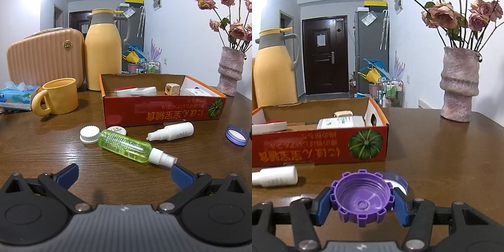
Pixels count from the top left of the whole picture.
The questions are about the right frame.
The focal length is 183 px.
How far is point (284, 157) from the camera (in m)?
0.31
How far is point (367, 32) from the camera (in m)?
2.59
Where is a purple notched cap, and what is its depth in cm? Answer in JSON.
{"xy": [361, 198], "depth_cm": 13.8}
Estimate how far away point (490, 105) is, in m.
0.60
